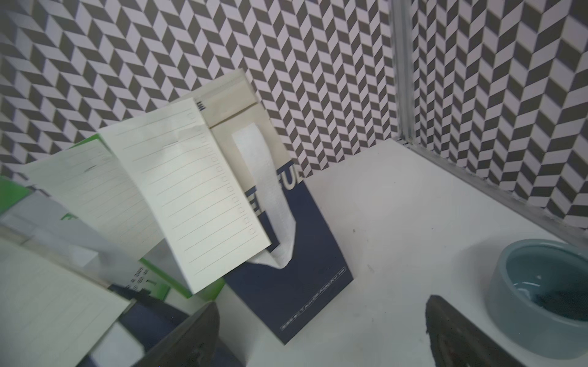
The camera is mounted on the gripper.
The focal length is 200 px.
fingertips → the blue-grey bowl near (541, 295) - 26.7 centimetres
